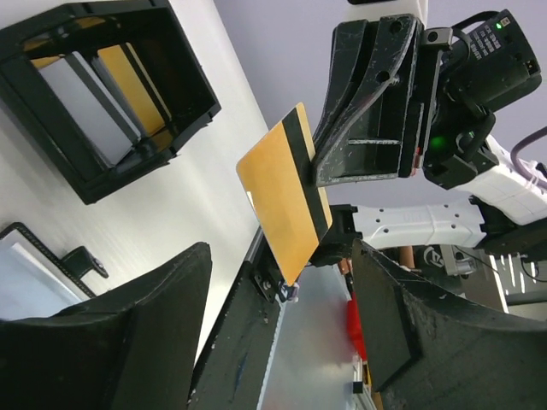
Is it the case that the black box at <155, 154> is closer to the camera than point <310, 184>? (Y/N) -> N
Is it the case that point <61, 155> is closer to the camera than the gold card at <281, 192>? (Y/N) -> N
Is it the case that point <184, 284> is closer to the camera than point <103, 90>? (Y/N) -> Y
Is it the case that point <305, 341> is closer to the camera than point <122, 263>? (Y/N) -> N
depth from camera for point <429, 104>
Answer in cm. -> 22.1cm
